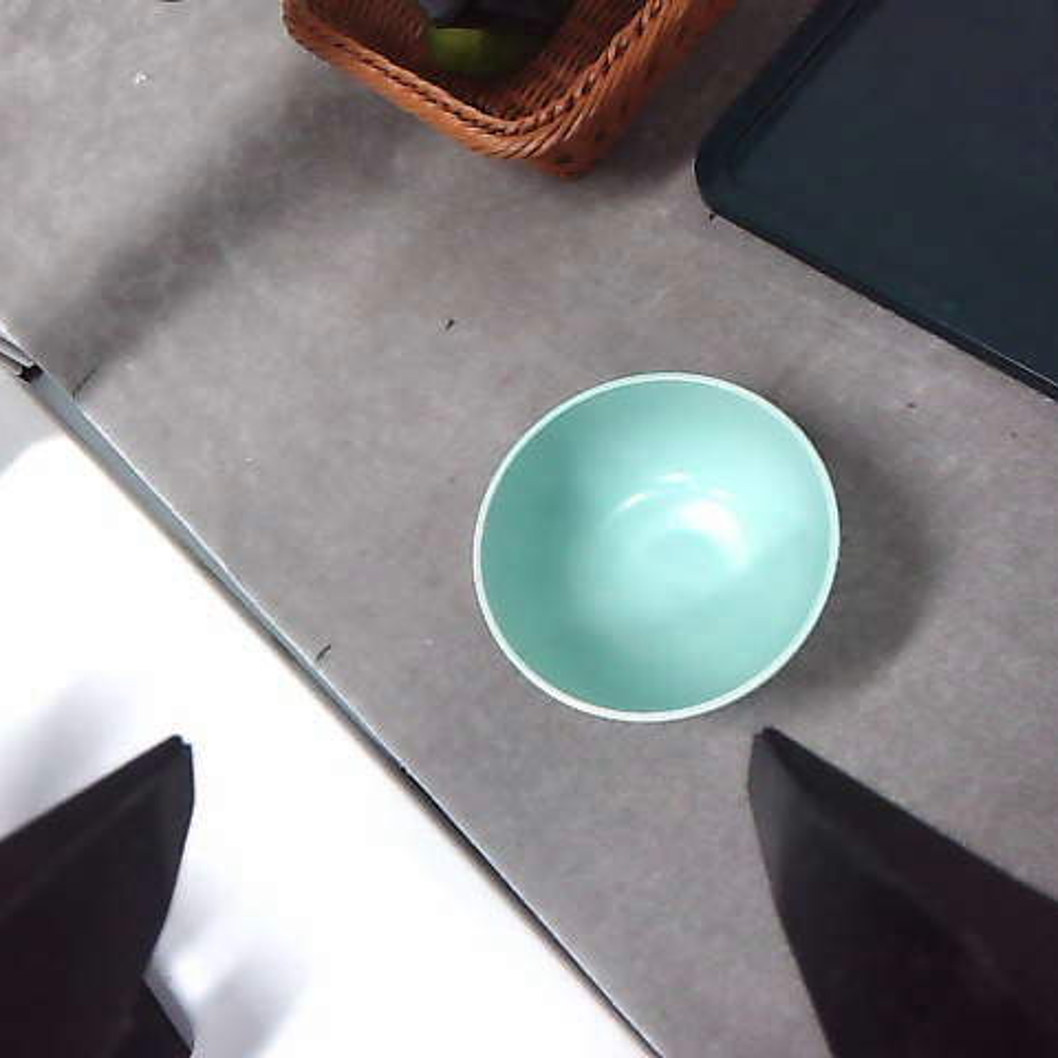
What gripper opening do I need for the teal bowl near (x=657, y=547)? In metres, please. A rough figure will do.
That'd be about 0.12 metres.
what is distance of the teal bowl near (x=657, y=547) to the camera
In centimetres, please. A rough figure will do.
Estimated at 37 centimetres.
